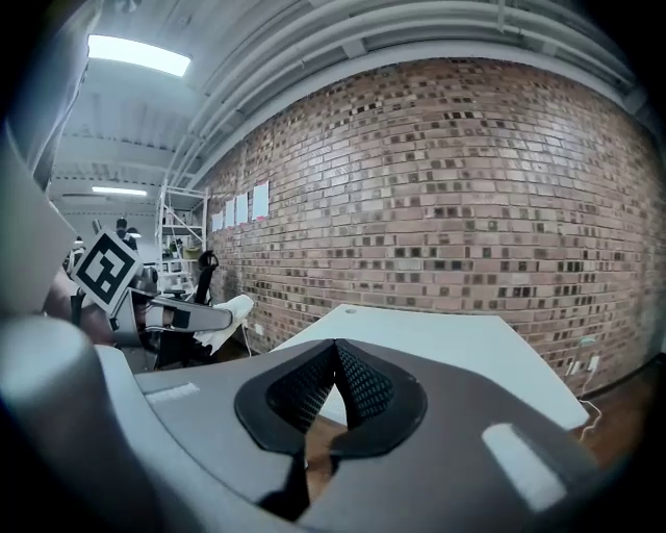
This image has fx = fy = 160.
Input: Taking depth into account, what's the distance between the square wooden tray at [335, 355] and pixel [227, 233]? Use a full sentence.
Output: I can't find the square wooden tray in this picture.
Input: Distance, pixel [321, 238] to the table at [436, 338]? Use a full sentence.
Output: The direct distance between pixel [321, 238] and the table at [436, 338] works out to 755mm.
